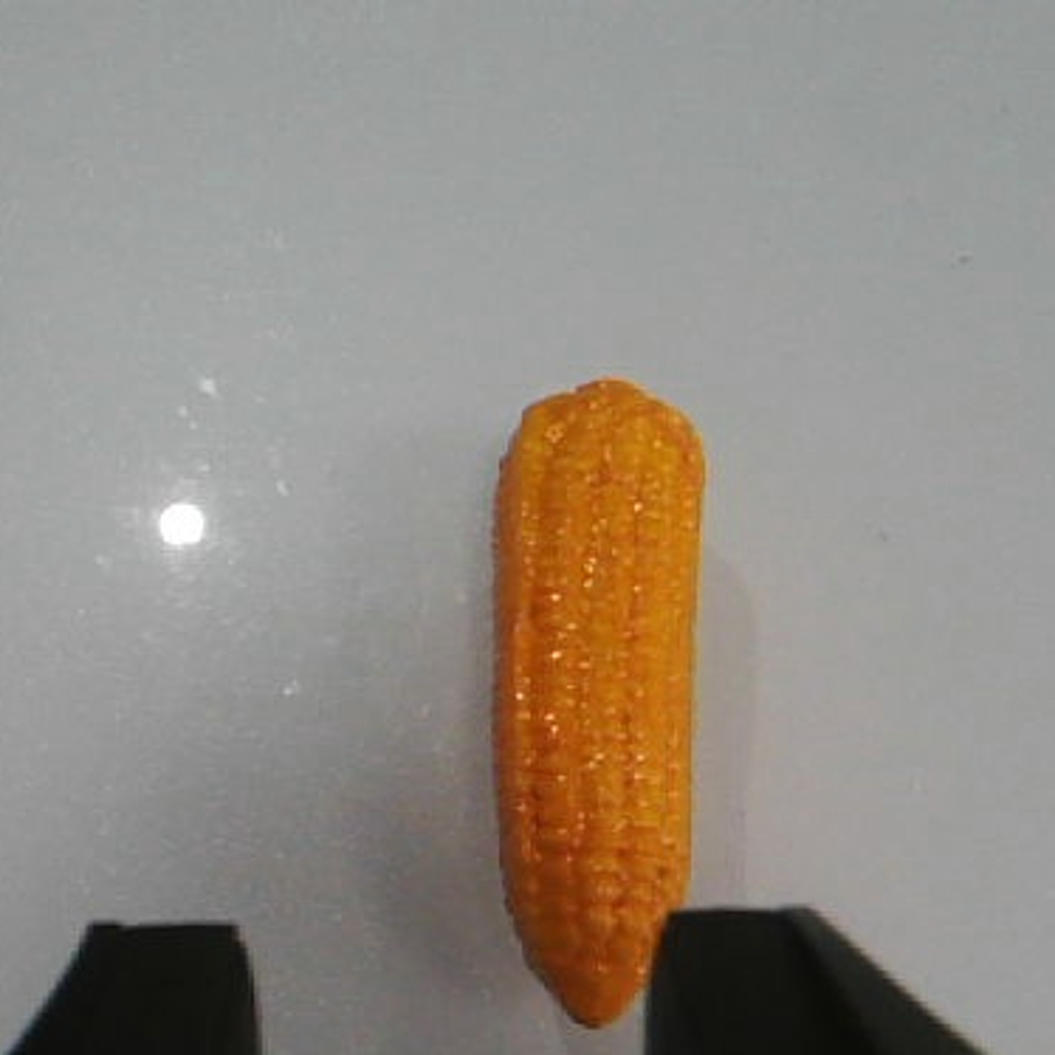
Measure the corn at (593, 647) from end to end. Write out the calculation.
Real size: about 13.3 cm
Endpoints: (579, 1022), (604, 382)
Size in the image = sqrt((604 - 579)^2 + (1022 - 382)^2) = 640 px
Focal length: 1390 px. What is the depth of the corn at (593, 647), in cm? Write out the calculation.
Distance from the camera = focal length * real size / size in the image = 1390 * 13.3 / 640 = 28.9 cm
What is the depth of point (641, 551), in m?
0.279
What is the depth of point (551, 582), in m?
0.277
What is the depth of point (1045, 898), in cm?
29.0
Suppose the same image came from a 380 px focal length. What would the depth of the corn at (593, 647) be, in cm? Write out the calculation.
Distance from the camera = focal length * real size / size in the image = 380 * 13.3 / 640 = 7.9 cm
